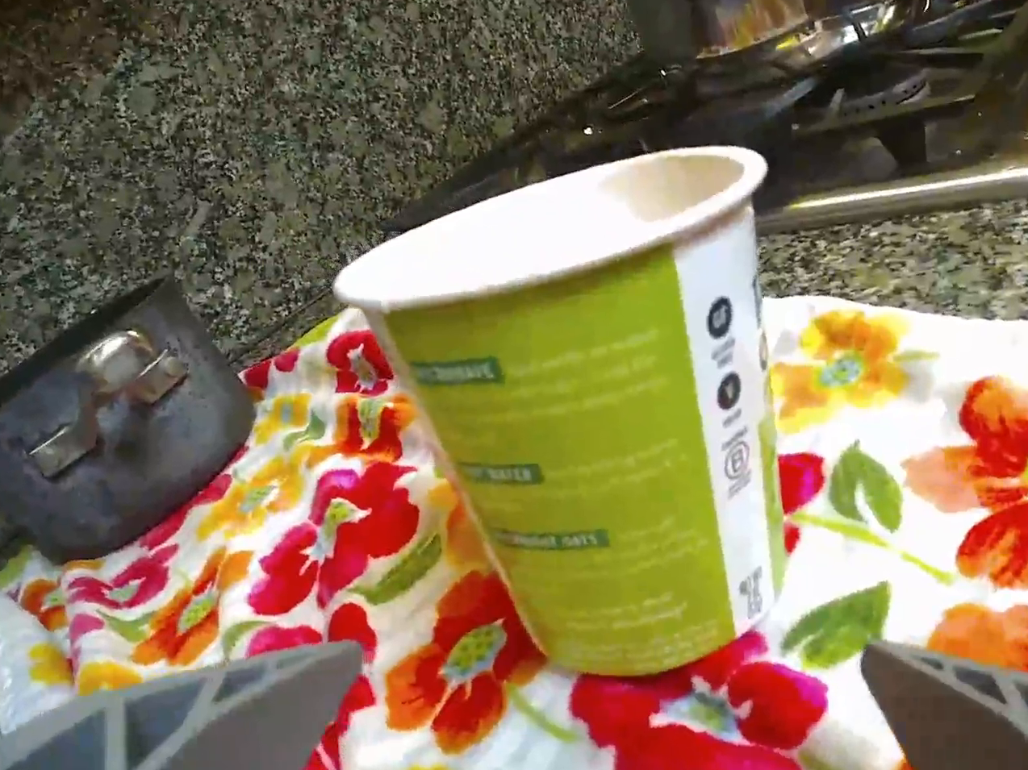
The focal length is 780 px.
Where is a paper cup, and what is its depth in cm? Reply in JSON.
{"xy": [570, 323], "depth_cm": 12.3}
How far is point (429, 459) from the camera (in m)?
0.313
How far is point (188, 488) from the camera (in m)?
0.395
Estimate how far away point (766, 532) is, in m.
0.167
